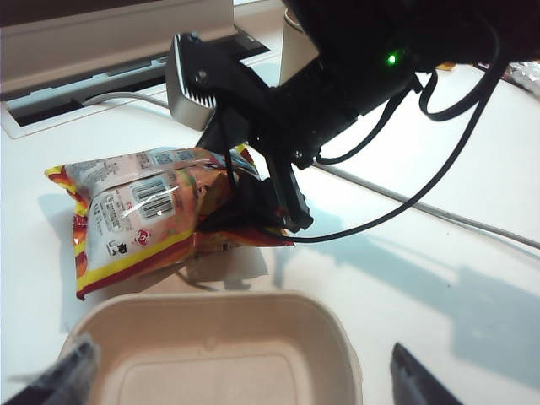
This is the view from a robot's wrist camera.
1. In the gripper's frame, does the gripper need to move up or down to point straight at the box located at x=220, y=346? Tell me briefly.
It's down.
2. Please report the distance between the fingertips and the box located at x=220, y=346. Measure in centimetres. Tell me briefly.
Something like 21.6 cm.
